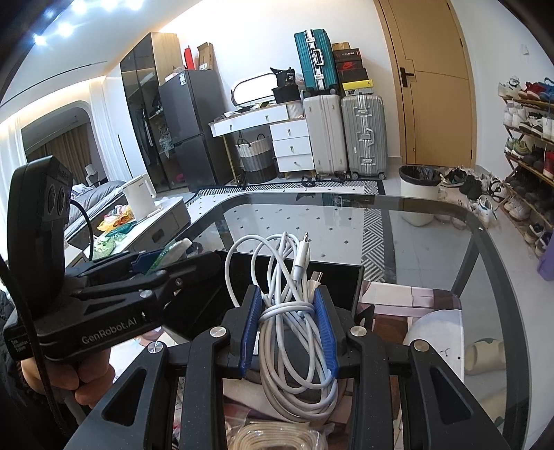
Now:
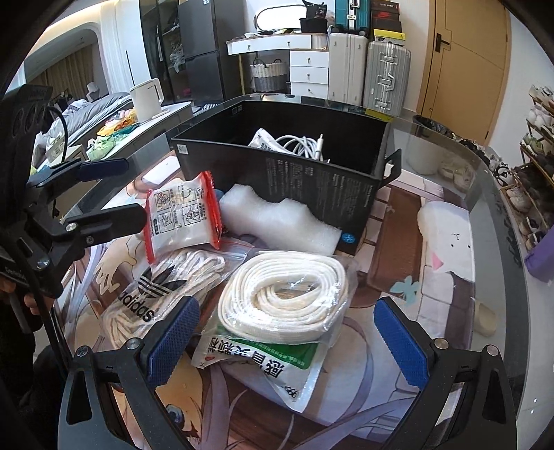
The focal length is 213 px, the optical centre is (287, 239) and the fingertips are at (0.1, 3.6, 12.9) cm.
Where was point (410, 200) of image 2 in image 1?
[395, 328]
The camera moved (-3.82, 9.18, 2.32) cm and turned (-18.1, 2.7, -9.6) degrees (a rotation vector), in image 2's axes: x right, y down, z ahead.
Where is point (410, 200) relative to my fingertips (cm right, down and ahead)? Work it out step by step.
Same point in image 1: (395, 328)
Lens distortion: too large to triangulate
Estimated depth ≈ 20.6 cm
Right of the camera ≈ 13.7 cm
Down from the camera ≈ -4.4 cm
From the fingertips = (right, down, depth) - fingertips = (13.7, -4.4, 20.6) - (0.1, 3.6, 12.9) = (13.6, -8.0, 7.7) cm
Is that point where the fingertips would close? no
